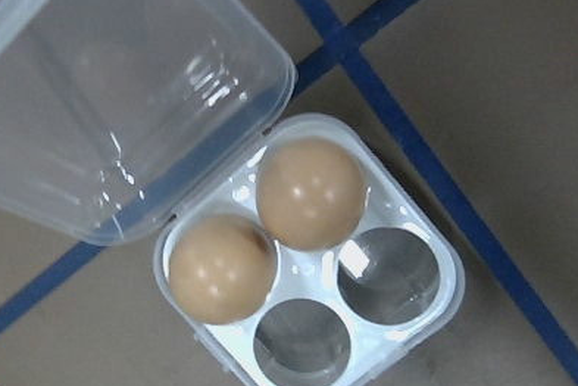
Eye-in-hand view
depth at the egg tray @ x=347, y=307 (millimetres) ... 277
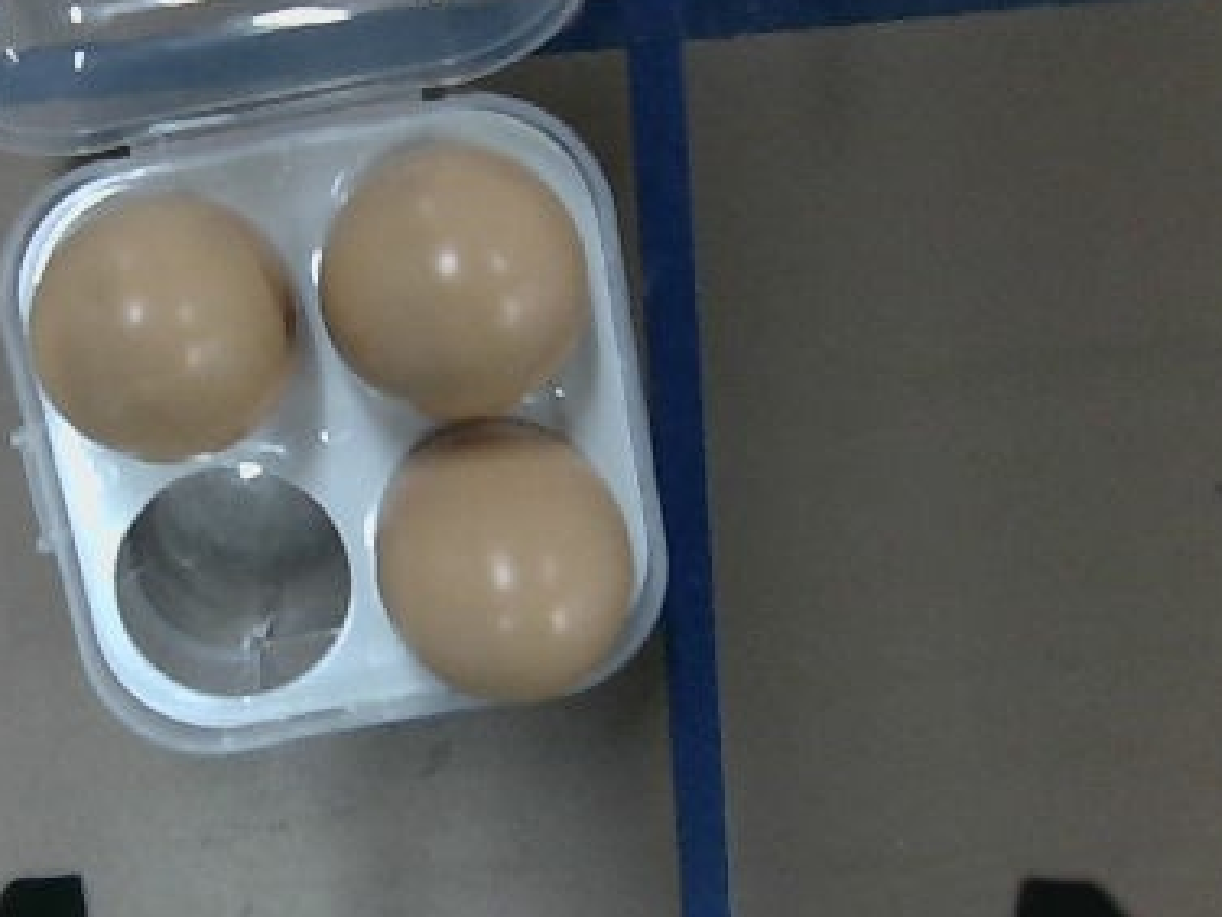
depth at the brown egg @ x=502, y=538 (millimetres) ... 231
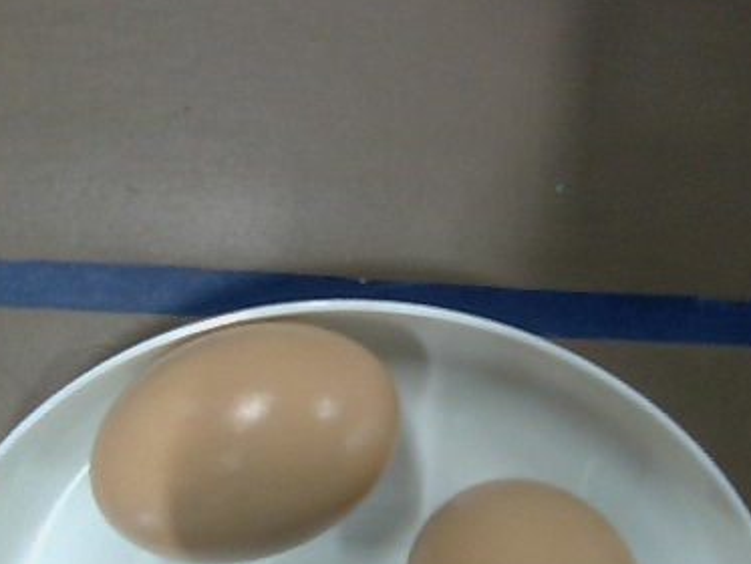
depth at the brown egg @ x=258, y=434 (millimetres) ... 157
